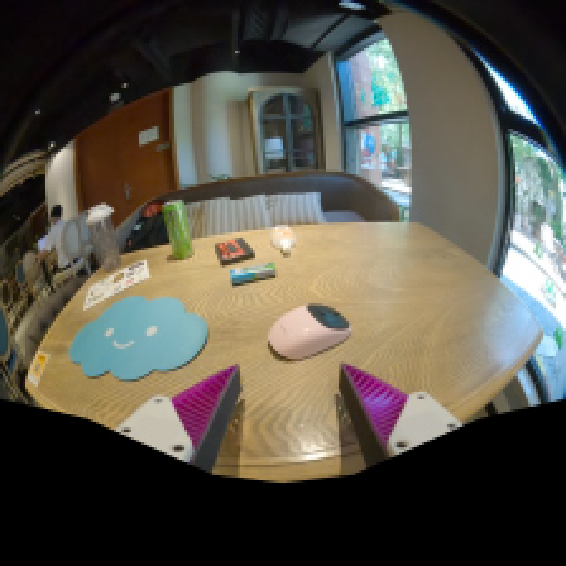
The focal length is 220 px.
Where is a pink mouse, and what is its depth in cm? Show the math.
Pixel: (304, 332)
Endpoints: (296, 308), (318, 351)
Span in the image = √((318 - 296)² + (351 - 308)²) = 48 px
Actual span ≈ 5.9 cm
Distance = focal length · actual span / span in the image = 220 · 5.9 / 48 = 27.0 cm
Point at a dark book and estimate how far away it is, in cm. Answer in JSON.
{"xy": [228, 251], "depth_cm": 50.8}
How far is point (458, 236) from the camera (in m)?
0.839
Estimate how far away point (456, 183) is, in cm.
75.4
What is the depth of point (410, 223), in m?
0.678
